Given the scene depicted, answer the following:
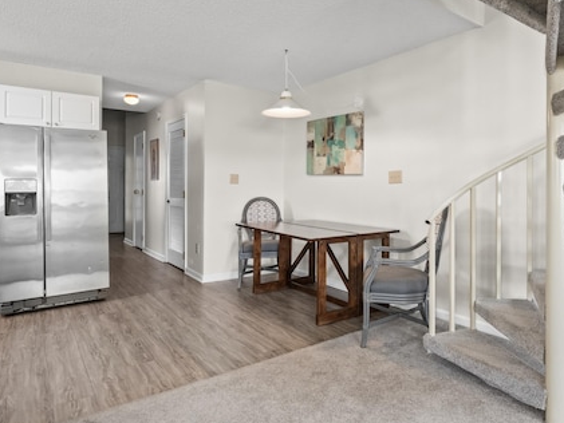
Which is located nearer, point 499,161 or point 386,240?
point 499,161

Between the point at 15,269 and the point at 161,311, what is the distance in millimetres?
1369

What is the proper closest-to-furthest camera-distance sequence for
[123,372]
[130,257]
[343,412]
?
[343,412] < [123,372] < [130,257]

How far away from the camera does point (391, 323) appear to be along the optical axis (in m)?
3.16

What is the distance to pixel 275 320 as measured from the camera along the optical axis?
11.2 ft

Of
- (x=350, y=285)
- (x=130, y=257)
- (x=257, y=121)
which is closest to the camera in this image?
(x=350, y=285)

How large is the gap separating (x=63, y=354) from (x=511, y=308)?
299 cm

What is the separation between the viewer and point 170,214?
577 cm

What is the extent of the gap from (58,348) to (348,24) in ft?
10.6

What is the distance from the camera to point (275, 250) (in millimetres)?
4303

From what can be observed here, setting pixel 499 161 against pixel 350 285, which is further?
pixel 350 285

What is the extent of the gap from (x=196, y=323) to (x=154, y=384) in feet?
3.29

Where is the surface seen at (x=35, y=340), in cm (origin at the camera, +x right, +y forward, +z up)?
(-183, 320, -96)

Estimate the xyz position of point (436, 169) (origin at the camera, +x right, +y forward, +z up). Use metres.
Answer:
(1.37, 3.21, 0.38)

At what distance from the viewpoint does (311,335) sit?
3.03 meters

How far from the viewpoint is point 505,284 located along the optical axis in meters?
2.76

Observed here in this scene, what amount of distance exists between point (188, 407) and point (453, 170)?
8.32 feet

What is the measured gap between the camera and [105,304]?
4.08 meters

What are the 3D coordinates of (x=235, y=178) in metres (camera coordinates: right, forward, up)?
(-0.57, 4.89, 0.43)

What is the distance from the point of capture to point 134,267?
18.8 feet

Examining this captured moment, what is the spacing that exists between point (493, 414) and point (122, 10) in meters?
3.40

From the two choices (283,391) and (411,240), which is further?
(411,240)

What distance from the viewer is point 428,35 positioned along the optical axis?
296 cm
